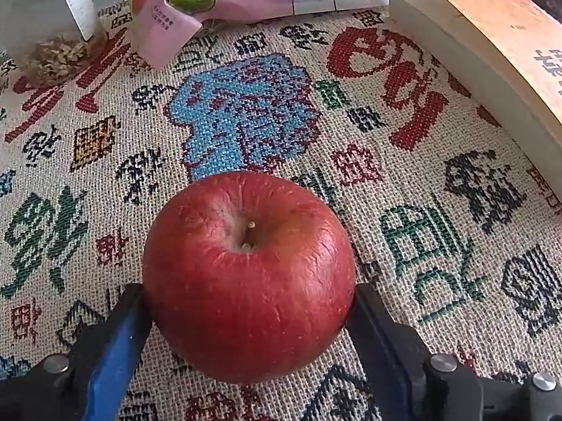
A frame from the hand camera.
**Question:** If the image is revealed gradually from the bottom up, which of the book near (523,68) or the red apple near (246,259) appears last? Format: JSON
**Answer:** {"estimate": "the book"}

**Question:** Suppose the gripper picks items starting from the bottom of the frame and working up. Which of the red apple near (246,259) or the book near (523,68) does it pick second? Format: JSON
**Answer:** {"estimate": "the book"}

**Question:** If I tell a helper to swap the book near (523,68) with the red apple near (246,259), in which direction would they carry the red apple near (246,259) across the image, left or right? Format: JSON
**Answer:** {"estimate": "right"}

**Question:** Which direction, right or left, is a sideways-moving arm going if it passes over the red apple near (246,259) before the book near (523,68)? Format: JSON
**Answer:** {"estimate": "right"}

